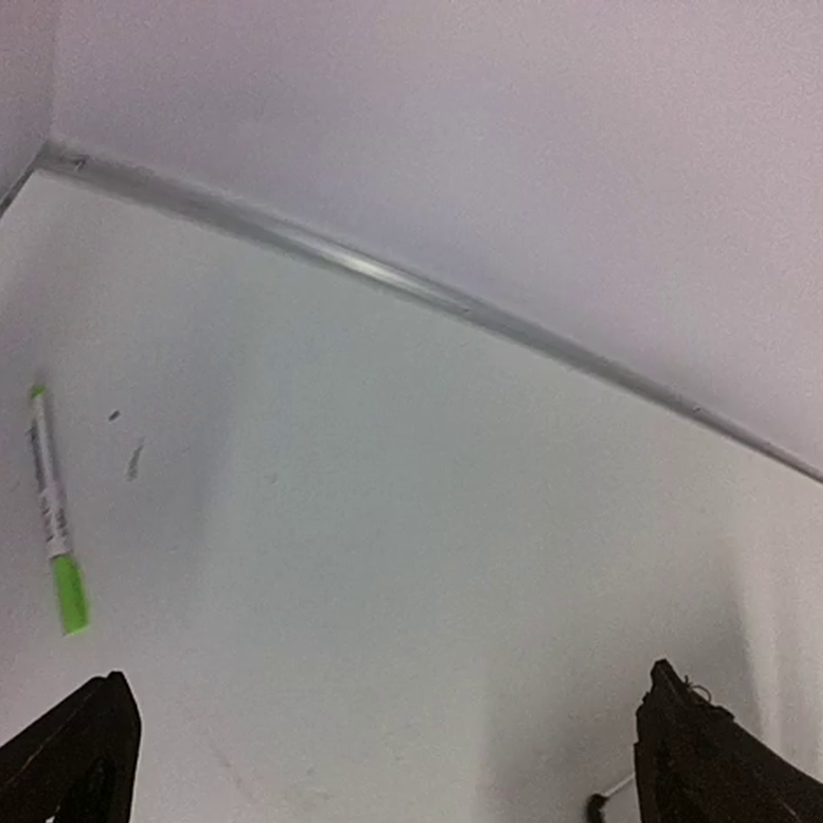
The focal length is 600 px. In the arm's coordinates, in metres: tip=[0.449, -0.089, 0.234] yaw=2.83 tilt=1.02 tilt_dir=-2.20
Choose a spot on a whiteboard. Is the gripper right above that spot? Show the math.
Whiteboard: at (398, 558)
Going straight down, the gripper lands at: (191, 700)
Gap right in the picture ≈ 0.121 m
Gap up in the picture ≈ 0.095 m
Picture right, in the arm's axes = (cos(yaw), sin(yaw)) = (cos(2.83), sin(2.83)) = (-0.952, 0.307)
Picture up, in the arm's axes = (-sin(yaw), cos(yaw)) = (-0.307, -0.952)
Move = gap right × picture right + gap up × picture up = 0.121 × (-0.952, 0.307) + 0.095 × (-0.307, -0.952) = (-0.144, -0.053) m
Goal = tip + move = (0.449, -0.089) + (-0.144, -0.053) = (0.305, -0.142) m
Length of the move = √((-0.144)² + (-0.053)²) = 0.153 m
Lined up (within 0.02 m)? 0.153 ≥ 0.02, so no
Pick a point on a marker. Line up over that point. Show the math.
Marker: at (50, 493)
Going straight down, the gripper lands at: (191, 700)
Gap right in the picture ≈ -0.091 m
Gap up in the picture ≈ 0.100 m
Picture right, in the arm's axes = (cos(yaw), sin(yaw)) = (cos(2.83), sin(2.83)) = (-0.952, 0.307)
Picture up, in the arm's axes = (-sin(yaw), cos(yaw)) = (-0.307, -0.952)
Move = gap right × picture right + gap up × picture up = -0.091 × (-0.952, 0.307) + 0.100 × (-0.307, -0.952) = (0.056, -0.123) m
Goal = tip + move = (0.449, -0.089) + (0.056, -0.123) = (0.505, -0.212) m
Length of the move = √(0.056² + (-0.123)²) = 0.135 m
Lined up already (within 0.02 m)? 0.135 ≥ 0.02, so no
